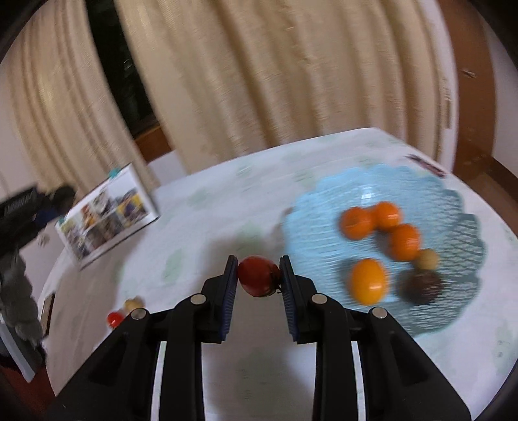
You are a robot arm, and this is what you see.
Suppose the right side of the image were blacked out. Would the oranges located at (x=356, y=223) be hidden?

yes

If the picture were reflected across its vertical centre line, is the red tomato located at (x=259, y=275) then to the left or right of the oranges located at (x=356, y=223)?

right

